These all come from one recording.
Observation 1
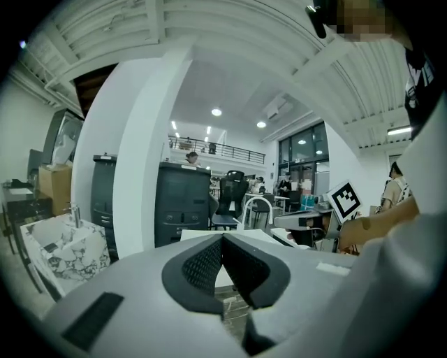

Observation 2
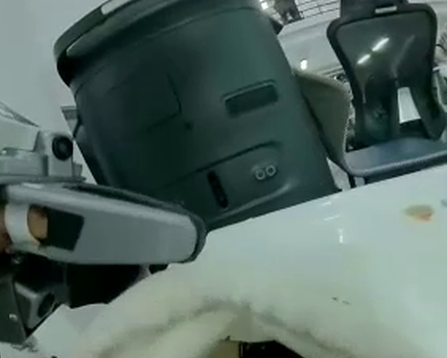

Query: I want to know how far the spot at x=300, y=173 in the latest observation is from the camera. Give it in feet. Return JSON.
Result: {"answer_ft": 1.8}
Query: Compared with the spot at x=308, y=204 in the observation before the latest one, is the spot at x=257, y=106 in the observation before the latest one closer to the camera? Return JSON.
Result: {"answer": false}
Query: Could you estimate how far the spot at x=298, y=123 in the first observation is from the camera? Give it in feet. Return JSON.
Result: {"answer_ft": 15.5}
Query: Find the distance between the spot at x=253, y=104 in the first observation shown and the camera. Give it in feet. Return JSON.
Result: {"answer_ft": 15.3}
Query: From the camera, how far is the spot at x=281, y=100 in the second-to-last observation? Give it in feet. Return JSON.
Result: {"answer_ft": 12.9}
